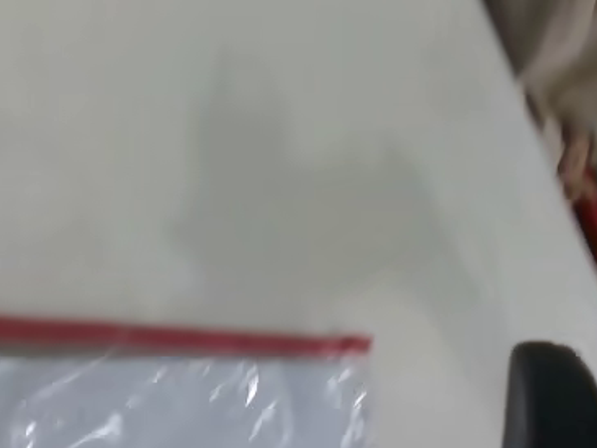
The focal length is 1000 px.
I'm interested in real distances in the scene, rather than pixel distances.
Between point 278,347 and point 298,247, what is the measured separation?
0.066 metres

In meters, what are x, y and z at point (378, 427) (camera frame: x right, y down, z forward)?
(0.046, 0.118, 0.584)

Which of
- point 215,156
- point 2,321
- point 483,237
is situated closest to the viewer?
point 2,321

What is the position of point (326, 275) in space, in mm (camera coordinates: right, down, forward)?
(16, 30, 583)

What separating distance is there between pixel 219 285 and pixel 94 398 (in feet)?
0.334

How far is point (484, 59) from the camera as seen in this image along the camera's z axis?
87.8cm

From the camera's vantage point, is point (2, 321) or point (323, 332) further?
point (323, 332)

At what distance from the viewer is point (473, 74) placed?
84.9 cm

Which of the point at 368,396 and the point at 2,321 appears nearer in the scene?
the point at 2,321

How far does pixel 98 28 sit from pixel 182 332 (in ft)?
0.504

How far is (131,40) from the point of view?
506mm

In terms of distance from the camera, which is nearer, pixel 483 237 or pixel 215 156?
pixel 215 156

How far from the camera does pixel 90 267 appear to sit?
439mm

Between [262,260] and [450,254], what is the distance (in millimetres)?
224

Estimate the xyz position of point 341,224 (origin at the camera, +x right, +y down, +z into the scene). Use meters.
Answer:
(0.026, 0.001, 0.613)

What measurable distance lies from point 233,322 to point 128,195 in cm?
8.5

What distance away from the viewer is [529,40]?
1.155 m

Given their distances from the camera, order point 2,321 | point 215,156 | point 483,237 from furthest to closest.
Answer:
1. point 483,237
2. point 215,156
3. point 2,321

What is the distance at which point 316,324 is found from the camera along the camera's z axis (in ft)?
1.841

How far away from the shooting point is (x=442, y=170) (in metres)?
0.749

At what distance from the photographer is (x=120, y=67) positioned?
0.492m

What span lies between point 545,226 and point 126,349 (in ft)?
1.734

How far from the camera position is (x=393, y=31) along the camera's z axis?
2.461 feet
